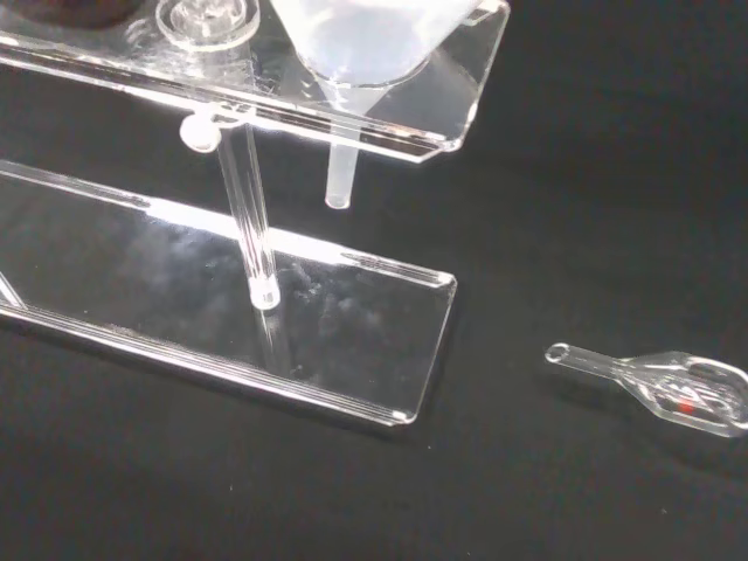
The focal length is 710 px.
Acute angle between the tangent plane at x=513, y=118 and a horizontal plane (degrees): 0 degrees
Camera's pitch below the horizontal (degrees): 55 degrees
